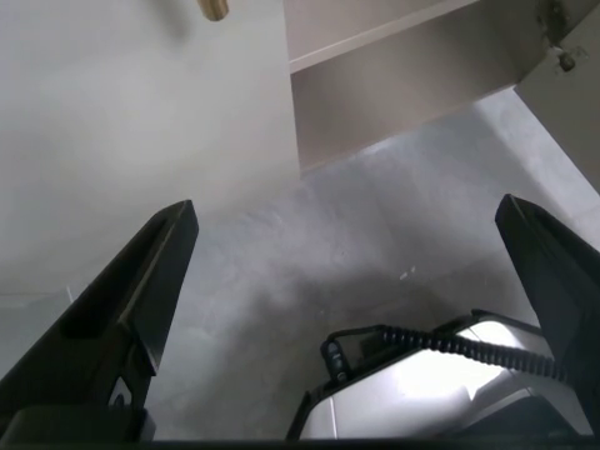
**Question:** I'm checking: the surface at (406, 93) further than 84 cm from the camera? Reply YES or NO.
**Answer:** NO.

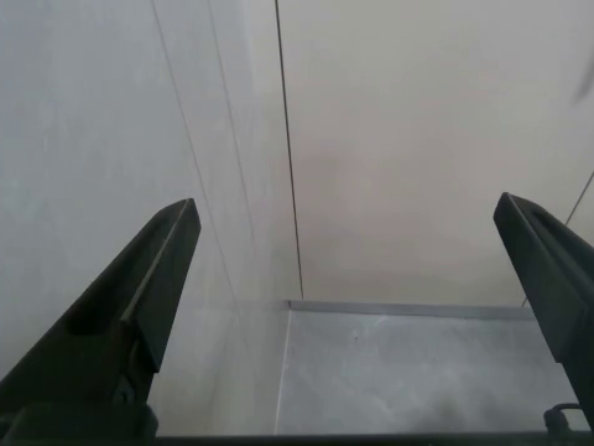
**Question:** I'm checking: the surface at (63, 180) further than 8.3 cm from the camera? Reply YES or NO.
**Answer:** YES.

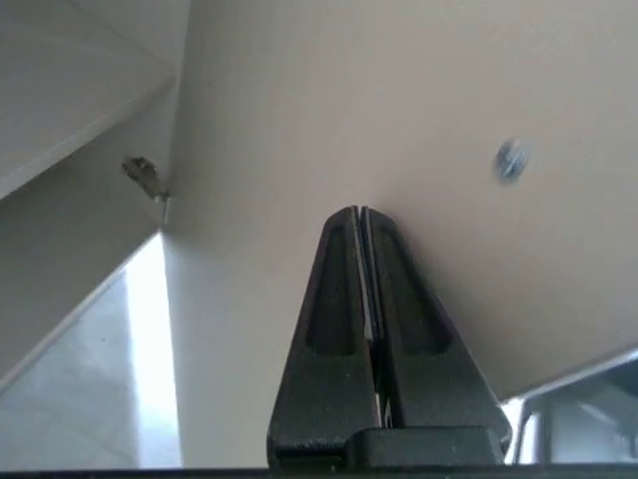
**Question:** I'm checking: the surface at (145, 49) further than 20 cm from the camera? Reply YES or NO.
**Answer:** YES.

